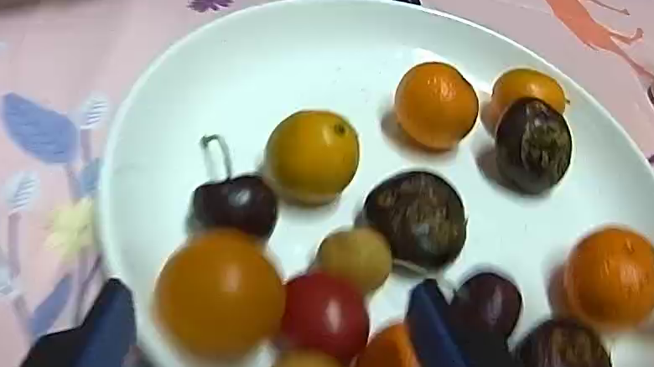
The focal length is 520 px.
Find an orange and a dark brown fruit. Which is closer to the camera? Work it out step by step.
Orange: pixel (433, 100), depth ≈ 21.9 cm
Dark brown fruit: pixel (415, 209), depth ≈ 18.2 cm
Comparison: 18.2 < 21.9
Closer to the camera: dark brown fruit
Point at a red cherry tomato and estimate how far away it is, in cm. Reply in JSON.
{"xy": [326, 315], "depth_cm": 14.4}
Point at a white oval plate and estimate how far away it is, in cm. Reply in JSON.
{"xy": [340, 54], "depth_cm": 27.0}
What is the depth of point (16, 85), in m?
0.233
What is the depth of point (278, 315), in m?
0.143
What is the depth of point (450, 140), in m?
0.226
